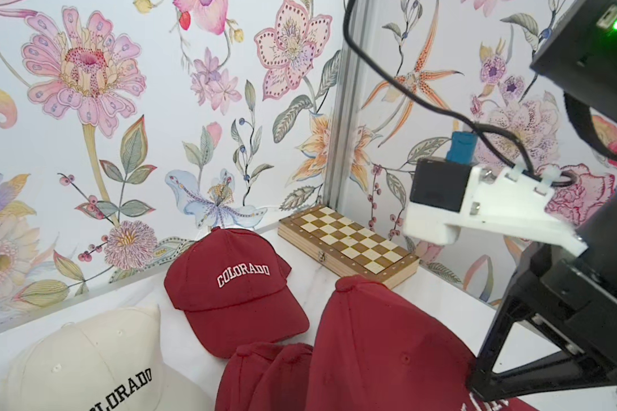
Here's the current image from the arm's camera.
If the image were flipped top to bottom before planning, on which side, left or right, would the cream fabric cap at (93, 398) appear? Left
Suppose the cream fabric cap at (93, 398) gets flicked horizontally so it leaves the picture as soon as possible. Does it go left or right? Left
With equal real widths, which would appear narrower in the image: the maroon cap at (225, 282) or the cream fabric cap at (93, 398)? The maroon cap
